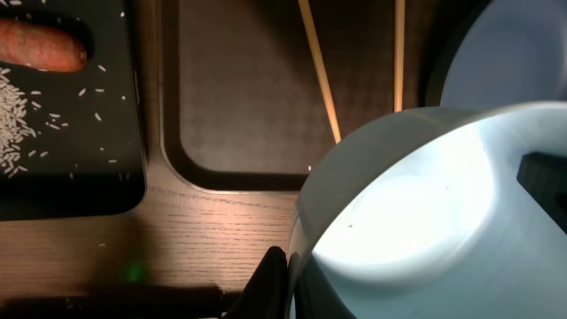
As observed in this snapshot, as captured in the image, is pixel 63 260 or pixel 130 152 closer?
pixel 130 152

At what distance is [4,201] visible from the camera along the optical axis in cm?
22.3

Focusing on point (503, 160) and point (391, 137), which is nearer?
point (391, 137)

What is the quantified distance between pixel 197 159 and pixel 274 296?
0.669ft

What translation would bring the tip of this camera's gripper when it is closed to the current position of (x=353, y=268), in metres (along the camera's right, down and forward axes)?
(0.034, 0.019, 0.044)

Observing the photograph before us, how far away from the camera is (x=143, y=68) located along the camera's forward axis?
0.717 feet

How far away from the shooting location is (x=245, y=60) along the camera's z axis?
0.755 ft

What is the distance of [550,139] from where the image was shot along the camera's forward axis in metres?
0.10

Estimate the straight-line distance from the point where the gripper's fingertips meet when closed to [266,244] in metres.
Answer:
0.22

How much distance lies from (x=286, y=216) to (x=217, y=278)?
0.335ft

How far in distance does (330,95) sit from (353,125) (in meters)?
0.04

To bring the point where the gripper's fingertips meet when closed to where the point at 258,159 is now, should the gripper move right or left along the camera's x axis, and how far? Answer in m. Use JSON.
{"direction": "left", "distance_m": 0.024}

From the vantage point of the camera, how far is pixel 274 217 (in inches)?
11.62

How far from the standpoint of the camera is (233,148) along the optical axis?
25.5 cm

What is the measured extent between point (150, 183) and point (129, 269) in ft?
0.32

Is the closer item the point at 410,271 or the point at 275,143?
the point at 410,271

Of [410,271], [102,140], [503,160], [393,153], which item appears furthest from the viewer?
[102,140]

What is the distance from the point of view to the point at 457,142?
117 mm

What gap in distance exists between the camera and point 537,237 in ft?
0.39

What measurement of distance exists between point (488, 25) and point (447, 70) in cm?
8.8

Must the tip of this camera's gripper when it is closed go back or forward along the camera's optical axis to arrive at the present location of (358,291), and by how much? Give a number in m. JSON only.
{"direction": "forward", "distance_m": 0.042}

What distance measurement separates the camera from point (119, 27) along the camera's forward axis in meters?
0.20

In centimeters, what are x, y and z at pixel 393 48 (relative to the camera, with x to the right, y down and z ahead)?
(9.5, -9.8, 25.2)

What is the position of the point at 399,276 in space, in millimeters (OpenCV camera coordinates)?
(56, 58, 142)

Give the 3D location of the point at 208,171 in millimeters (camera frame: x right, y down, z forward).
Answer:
(-69, 10, 258)

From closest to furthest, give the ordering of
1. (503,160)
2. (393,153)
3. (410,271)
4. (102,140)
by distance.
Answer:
(393,153) < (503,160) < (410,271) < (102,140)

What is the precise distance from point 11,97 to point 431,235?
0.944ft
